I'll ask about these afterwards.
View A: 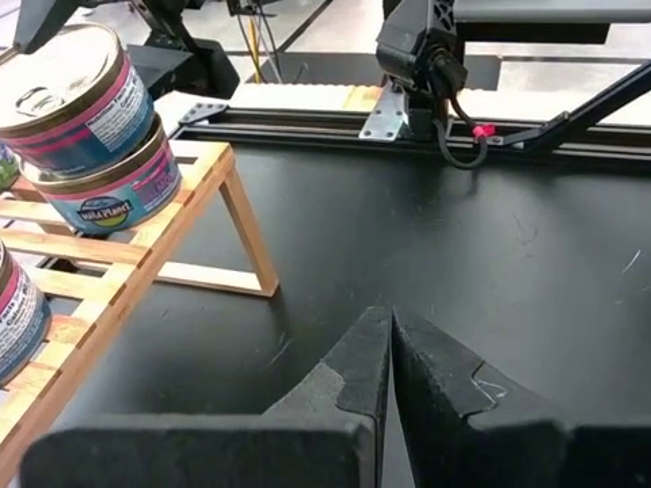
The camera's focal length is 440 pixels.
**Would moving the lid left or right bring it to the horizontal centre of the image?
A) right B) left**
A

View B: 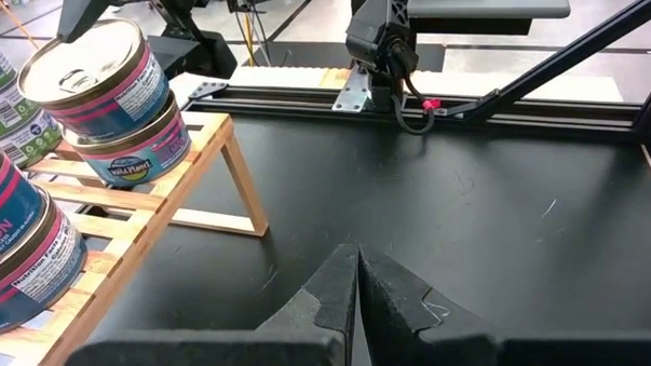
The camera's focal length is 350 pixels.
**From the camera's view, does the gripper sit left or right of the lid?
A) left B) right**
B

